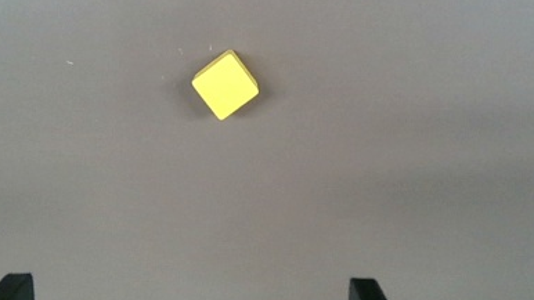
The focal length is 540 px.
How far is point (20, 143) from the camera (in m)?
0.60
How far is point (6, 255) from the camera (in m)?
0.62
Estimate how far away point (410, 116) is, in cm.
58.4
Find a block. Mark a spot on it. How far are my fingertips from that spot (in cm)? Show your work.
Where the fingertips would meet: at (196, 290), depth ≈ 16.4 cm
Block: at (223, 83), depth ≈ 52.9 cm
Forward = object depth - fingertip depth = 52.9 - 16.4 = 36.5 cm
Right of the fingertips ≈ 0.3 cm
Down from the fingertips ≈ -7.2 cm
Distance = sqrt(forward^2 + right^2 + down^2) = sqrt(36.5^2 + 0.3^2 + (-7.2)^2) = 37.2 cm
